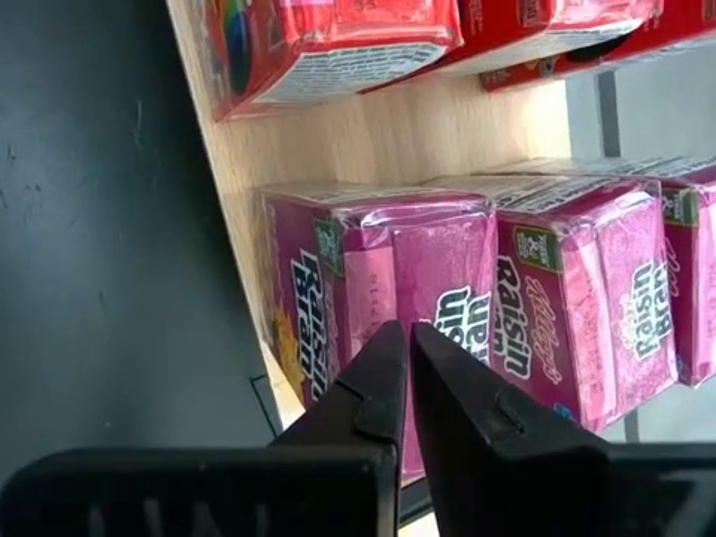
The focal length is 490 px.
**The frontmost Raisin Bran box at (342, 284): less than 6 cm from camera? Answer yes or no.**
no

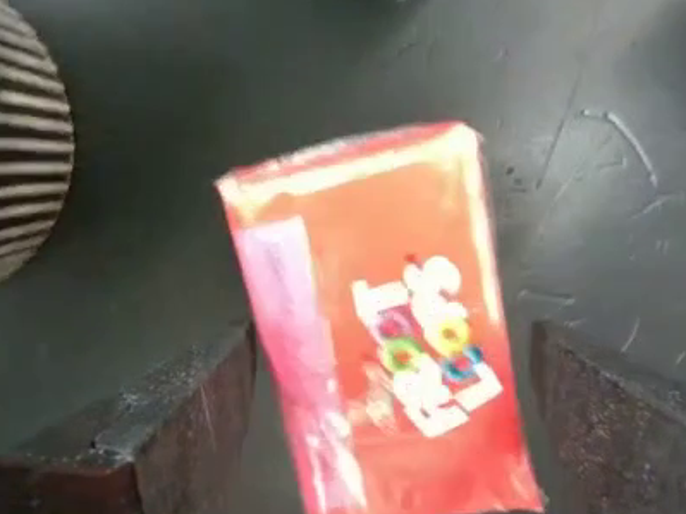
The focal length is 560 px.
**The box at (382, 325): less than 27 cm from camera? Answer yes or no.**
yes

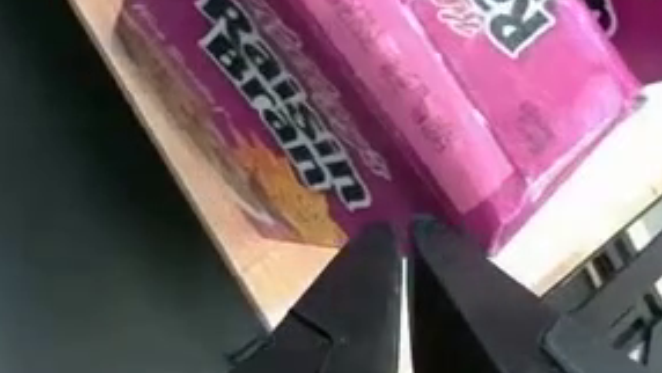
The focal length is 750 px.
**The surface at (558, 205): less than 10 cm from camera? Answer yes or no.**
no

